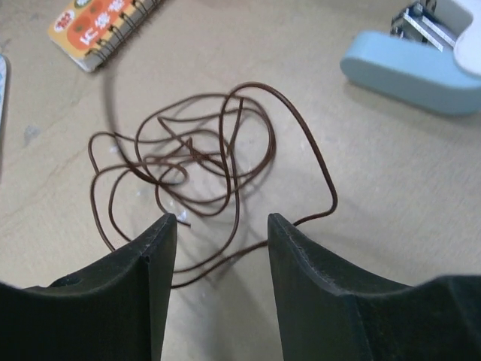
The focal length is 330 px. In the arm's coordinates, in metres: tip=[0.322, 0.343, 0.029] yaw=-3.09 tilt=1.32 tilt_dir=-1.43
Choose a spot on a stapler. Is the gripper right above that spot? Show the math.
Stapler: at (445, 64)
Going straight down, the gripper lands at: (234, 229)
Error right in the picture ~ 0.101 m
Error up in the picture ~ 0.052 m
Picture right, in the arm's axes = (cos(yaw), sin(yaw)) = (cos(-3.09), sin(-3.09)) = (-0.999, -0.052)
Picture up, in the arm's axes = (-sin(yaw), cos(yaw)) = (0.052, -0.999)
Move = error right * picture right + error up * picture up = 0.101 * (-0.999, -0.052) + 0.052 * (0.052, -0.999) = (-0.098, -0.057) m
Target = tip + move = (0.322, 0.343) + (-0.098, -0.057) = (0.224, 0.286) m
Length of the move = sqrt((-0.098)**2 + (-0.057)**2) = 0.113 m
Lined up (within 0.02 m)? 0.113 >= 0.02, so no
